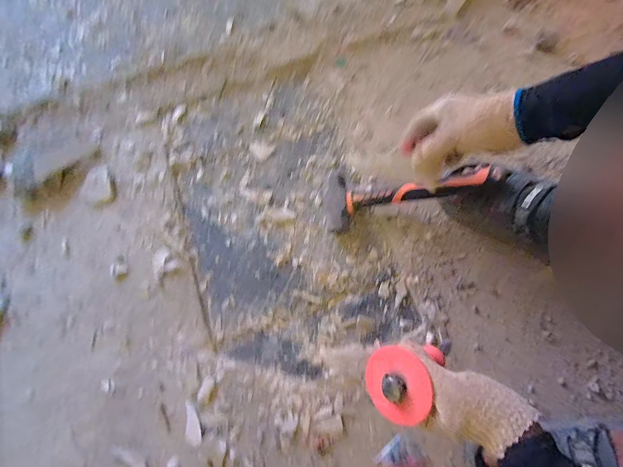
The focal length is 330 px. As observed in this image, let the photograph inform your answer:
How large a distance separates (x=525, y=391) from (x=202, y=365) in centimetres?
48.3

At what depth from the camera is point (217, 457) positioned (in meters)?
0.472

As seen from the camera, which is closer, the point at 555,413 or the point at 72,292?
the point at 555,413

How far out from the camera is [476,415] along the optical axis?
30.7cm

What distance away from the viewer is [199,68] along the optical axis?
681mm

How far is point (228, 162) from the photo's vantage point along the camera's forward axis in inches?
24.61

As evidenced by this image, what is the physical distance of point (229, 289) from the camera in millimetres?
552

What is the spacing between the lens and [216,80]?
0.674m

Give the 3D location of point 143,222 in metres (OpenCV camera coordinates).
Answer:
(-0.299, -0.019, 0.586)

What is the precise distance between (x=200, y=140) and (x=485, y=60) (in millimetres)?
584

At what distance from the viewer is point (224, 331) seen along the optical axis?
0.529m

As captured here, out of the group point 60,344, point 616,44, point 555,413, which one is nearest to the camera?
point 555,413

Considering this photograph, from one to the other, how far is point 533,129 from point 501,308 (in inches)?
11.44

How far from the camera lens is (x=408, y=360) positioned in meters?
0.349

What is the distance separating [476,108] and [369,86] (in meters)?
0.324

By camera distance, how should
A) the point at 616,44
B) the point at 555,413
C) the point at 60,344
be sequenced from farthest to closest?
the point at 616,44 > the point at 60,344 > the point at 555,413

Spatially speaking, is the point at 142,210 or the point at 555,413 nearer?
the point at 555,413

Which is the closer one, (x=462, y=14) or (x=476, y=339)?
(x=476, y=339)

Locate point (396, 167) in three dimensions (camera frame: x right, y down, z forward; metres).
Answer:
(0.149, -0.115, 0.578)

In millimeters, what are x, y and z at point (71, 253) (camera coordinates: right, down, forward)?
(-416, 34, 572)

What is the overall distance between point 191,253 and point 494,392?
472 millimetres

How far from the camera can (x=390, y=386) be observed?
1.119 ft

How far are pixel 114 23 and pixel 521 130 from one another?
2.693 ft
